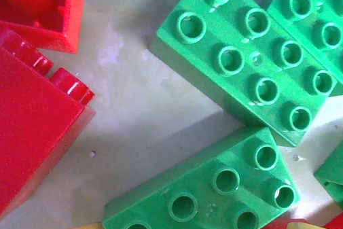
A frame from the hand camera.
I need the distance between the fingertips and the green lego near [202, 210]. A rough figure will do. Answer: About 1 cm.
